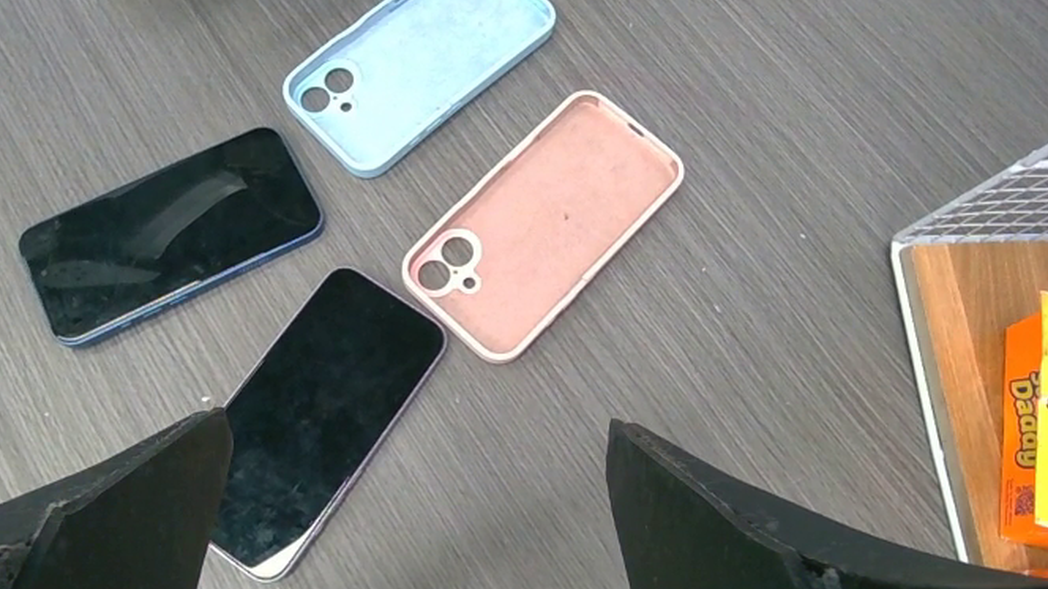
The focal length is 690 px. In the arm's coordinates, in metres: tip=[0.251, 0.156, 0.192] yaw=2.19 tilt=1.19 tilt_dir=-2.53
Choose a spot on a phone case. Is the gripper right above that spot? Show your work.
Phone case: at (537, 228)
Spot straight below the gripper: (414, 506)
Offset right in the picture ≈ 0.064 m
Offset up in the picture ≈ 0.141 m
Picture right, in the arm's axes = (cos(yaw), sin(yaw)) = (cos(2.19), sin(2.19)) = (-0.580, 0.814)
Picture up, in the arm's axes = (-sin(yaw), cos(yaw)) = (-0.814, -0.580)
Move = offset right × picture right + offset up × picture up = 0.064 × (-0.580, 0.814) + 0.141 × (-0.814, -0.580) = (-0.152, -0.030) m
Target = tip + move = (0.251, 0.156) + (-0.152, -0.030) = (0.099, 0.126) m
Length of the move = √((-0.152)² + (-0.030)²) = 0.155 m
Lined up (within 0.02 m)? 0.155 ≥ 0.02, so no
